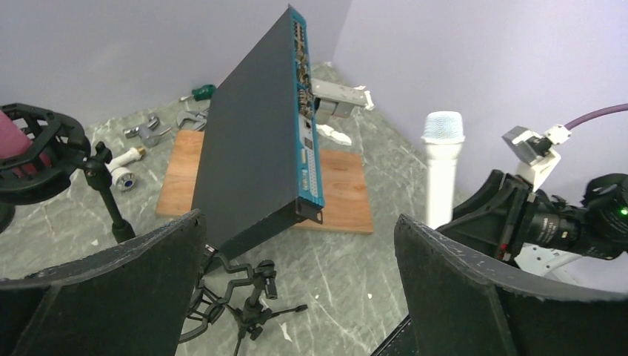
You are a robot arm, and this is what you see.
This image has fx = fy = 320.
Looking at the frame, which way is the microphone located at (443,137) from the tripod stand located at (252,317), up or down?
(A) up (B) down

(A)

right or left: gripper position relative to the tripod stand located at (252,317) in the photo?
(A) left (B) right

(B)

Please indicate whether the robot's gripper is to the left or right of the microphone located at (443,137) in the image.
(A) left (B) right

(A)

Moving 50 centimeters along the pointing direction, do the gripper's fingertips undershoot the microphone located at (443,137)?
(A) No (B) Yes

(A)

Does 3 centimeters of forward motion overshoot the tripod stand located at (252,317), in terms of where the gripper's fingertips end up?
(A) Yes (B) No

(B)

